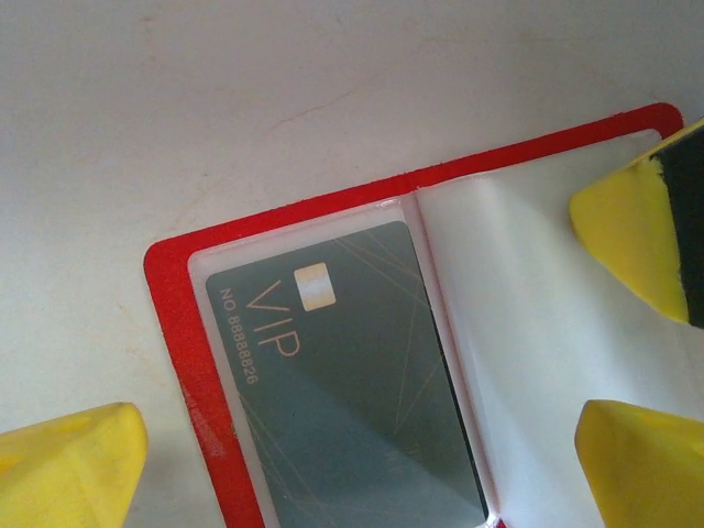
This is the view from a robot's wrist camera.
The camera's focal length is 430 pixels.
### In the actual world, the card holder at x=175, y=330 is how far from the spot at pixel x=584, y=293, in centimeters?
About 11.8 centimeters apart.

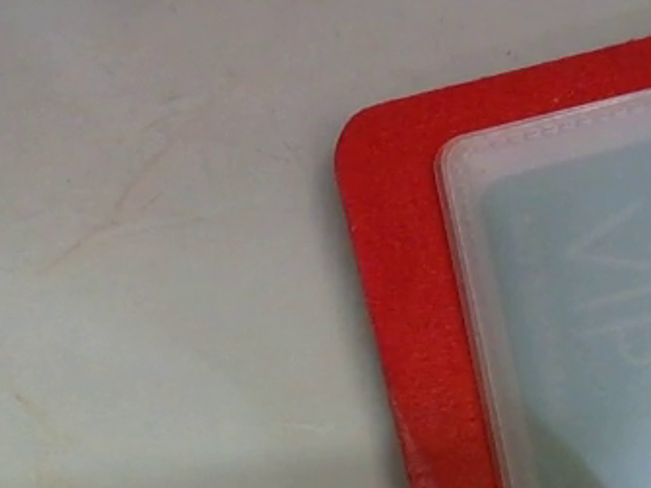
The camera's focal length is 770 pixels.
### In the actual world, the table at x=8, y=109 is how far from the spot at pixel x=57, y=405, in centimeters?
About 3.8 centimeters apart.

